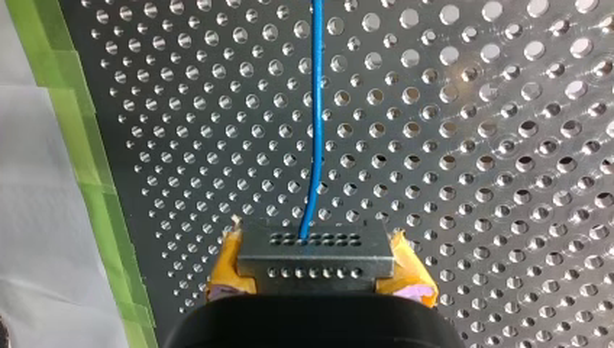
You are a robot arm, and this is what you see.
distance from camera to point (440, 160) (cm): 25.6
camera depth of point (488, 87) (cm): 23.1
point (335, 132) depth value (cm): 27.1
direct distance point (440, 160)–point (488, 87) (cm): 4.8
